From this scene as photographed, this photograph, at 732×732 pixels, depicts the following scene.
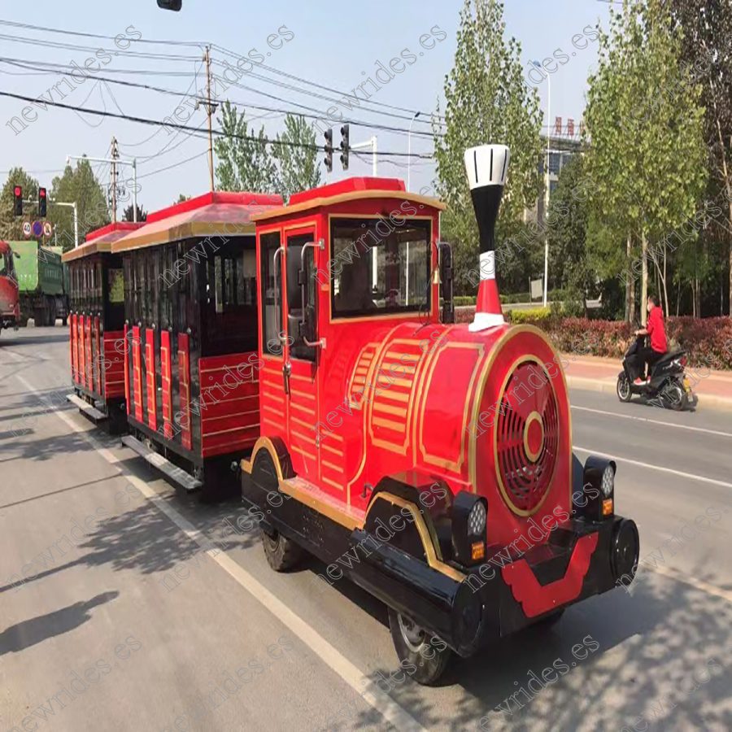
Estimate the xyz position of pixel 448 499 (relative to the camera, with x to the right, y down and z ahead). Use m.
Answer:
(0.44, 0.71, 3.64)

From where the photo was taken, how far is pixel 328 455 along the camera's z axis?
4.69 metres

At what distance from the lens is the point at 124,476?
8.20 meters

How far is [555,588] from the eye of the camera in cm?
362

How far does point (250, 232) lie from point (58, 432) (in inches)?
244

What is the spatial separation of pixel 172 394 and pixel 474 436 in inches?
180

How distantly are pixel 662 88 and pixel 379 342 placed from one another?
13269mm

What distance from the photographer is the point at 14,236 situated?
57.4 m

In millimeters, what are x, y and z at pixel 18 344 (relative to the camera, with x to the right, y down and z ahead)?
(-13399, -831, 26406)

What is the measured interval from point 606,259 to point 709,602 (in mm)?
19281

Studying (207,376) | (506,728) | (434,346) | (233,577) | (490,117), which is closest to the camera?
(506,728)

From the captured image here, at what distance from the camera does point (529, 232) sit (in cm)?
3412

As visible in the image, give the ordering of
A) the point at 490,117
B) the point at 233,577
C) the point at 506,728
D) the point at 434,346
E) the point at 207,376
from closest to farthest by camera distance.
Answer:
1. the point at 506,728
2. the point at 434,346
3. the point at 233,577
4. the point at 207,376
5. the point at 490,117

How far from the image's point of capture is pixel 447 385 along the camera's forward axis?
3795 mm

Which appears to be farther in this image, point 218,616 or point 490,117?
point 490,117

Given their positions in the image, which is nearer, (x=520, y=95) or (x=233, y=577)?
(x=233, y=577)

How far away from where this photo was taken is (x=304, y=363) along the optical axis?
480cm

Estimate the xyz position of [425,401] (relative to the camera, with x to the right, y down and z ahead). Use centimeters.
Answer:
(34, 20, 389)

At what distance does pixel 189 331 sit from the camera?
22.1ft

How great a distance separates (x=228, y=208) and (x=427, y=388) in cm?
389

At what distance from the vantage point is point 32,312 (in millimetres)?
36781

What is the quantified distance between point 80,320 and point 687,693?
10393mm

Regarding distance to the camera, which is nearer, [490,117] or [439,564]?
[439,564]
